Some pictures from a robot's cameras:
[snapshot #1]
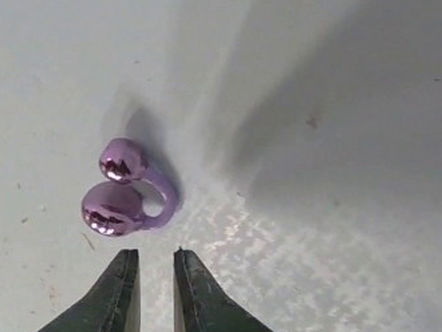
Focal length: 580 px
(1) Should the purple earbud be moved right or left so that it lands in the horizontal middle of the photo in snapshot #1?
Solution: right
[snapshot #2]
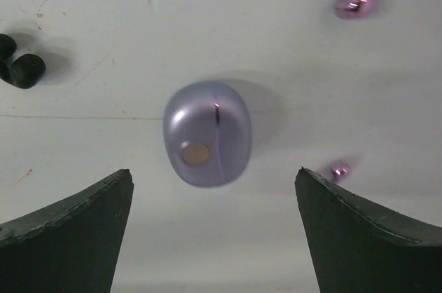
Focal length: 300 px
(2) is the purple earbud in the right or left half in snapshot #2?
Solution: right
